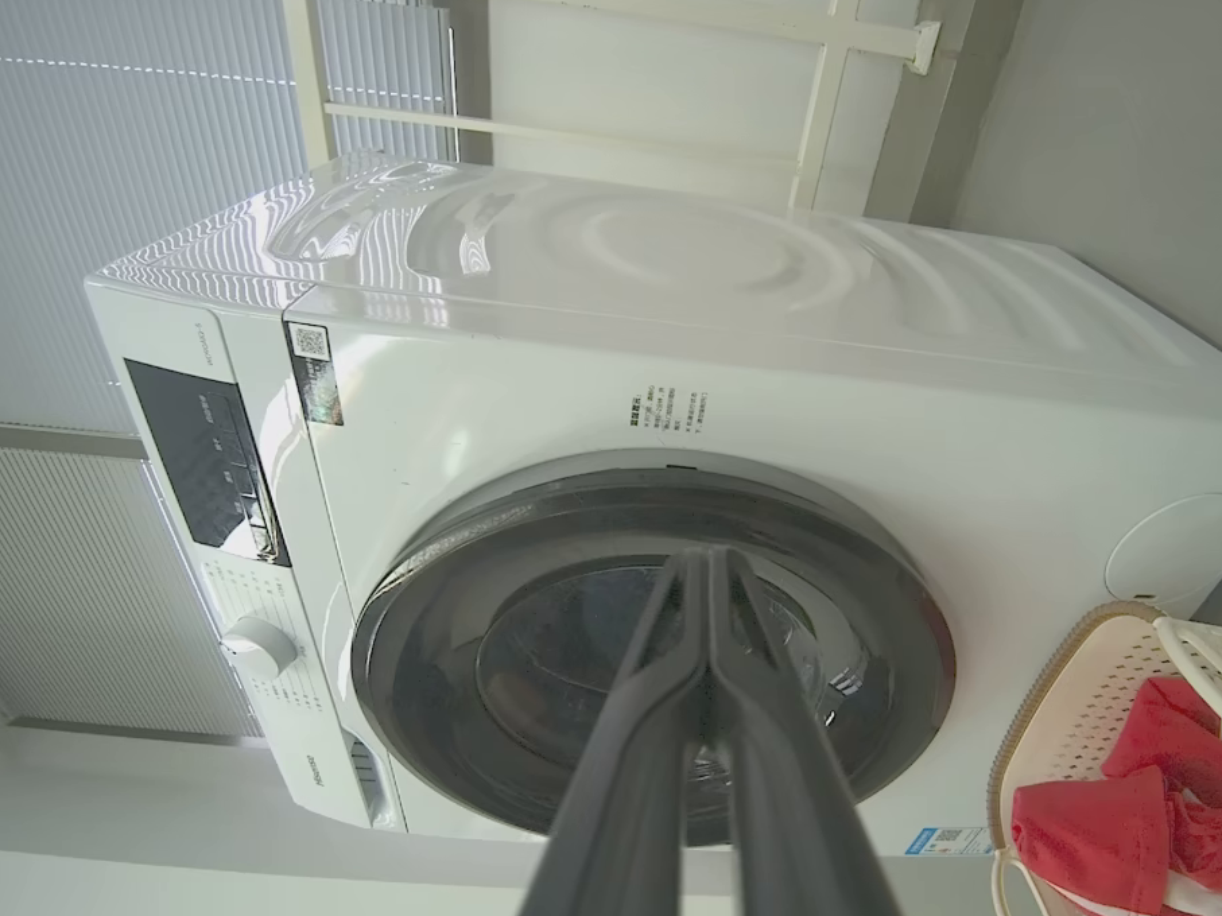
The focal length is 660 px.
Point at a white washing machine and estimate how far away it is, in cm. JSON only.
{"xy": [499, 379], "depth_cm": 40.9}
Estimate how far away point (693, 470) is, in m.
0.419
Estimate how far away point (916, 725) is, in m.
0.507
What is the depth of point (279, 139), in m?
1.093
